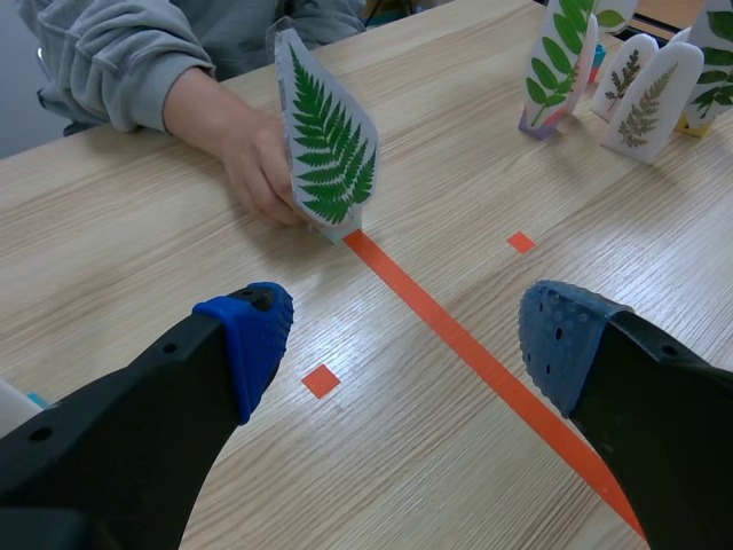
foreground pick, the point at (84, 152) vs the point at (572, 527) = point at (572, 527)
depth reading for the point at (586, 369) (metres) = 0.103
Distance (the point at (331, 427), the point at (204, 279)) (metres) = 0.165
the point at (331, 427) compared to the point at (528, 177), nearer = point at (331, 427)
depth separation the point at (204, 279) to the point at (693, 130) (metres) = 0.133
